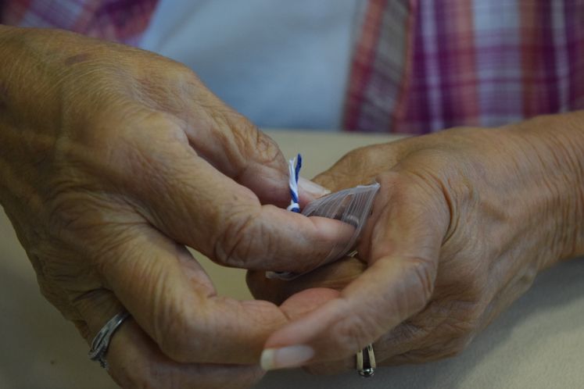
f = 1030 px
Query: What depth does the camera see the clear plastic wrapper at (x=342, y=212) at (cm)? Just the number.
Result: 36.7
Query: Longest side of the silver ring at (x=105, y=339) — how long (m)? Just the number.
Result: 0.019
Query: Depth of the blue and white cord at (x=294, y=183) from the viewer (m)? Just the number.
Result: 0.367
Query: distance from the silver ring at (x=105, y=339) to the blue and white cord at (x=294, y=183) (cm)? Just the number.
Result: 8.5
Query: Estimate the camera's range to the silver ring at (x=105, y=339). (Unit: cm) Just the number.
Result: 34.6
